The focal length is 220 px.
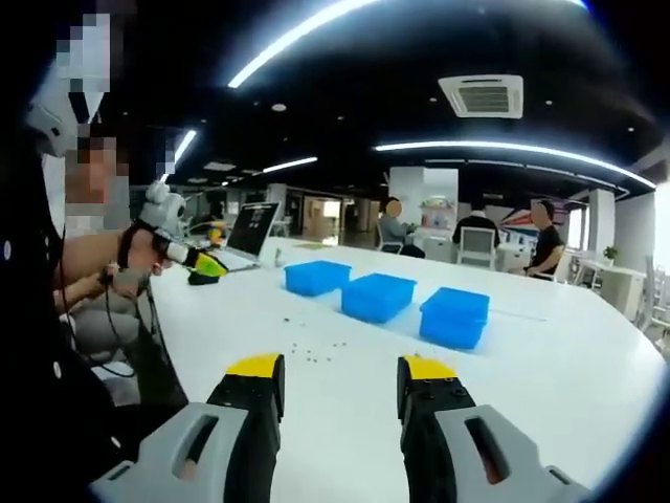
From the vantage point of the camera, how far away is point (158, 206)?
0.257m

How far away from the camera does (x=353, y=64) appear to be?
1.679m

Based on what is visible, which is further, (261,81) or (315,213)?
(315,213)

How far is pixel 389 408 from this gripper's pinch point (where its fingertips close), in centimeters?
13.8

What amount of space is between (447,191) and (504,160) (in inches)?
68.00

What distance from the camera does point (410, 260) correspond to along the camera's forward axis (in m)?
1.120

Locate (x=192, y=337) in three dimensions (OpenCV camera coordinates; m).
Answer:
(-0.240, 0.136, 0.282)

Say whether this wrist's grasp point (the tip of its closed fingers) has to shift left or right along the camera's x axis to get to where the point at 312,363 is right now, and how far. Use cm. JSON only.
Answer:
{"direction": "left", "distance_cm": 4.9}

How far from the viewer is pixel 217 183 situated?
461.1 centimetres

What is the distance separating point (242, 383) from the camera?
0.075m

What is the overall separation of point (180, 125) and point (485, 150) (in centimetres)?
568.1

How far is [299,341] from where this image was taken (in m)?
0.330

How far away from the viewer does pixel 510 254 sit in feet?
7.516

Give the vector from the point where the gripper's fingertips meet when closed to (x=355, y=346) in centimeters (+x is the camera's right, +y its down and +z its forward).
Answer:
(1.3, 8.9, 19.7)

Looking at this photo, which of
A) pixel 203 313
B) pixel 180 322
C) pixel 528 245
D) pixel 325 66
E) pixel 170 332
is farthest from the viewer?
pixel 528 245

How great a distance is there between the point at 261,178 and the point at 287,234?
4.780ft

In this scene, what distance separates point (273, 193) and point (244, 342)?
479.7 centimetres

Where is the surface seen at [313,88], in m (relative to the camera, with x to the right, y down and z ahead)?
(-0.329, -2.073, 2.193)

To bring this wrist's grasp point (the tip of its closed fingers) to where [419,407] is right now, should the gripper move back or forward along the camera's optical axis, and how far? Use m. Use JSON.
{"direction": "back", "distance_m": 0.067}

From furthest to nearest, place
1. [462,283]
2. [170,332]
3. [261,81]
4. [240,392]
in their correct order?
[261,81] → [462,283] → [170,332] → [240,392]

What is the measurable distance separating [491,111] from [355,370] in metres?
2.928

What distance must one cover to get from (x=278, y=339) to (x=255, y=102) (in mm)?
3310

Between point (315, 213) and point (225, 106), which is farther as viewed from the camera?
point (315, 213)

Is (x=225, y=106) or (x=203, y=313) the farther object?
(x=225, y=106)

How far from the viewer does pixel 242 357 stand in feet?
0.865

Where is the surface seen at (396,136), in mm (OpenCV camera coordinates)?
(992, -2063, 3417)

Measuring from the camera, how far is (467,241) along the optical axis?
2.356m
